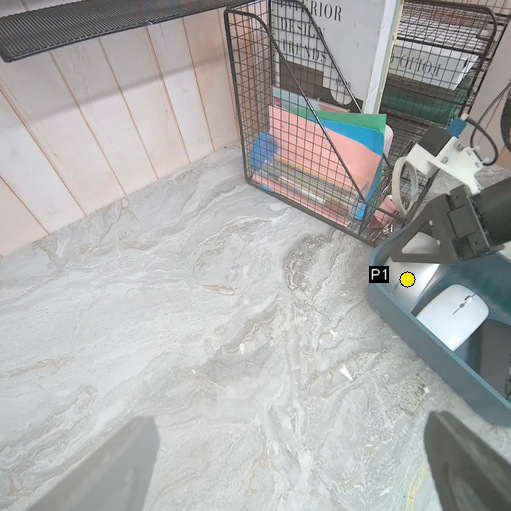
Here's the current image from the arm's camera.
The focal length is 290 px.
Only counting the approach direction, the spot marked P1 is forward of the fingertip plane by 263 mm.
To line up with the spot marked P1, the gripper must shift right.
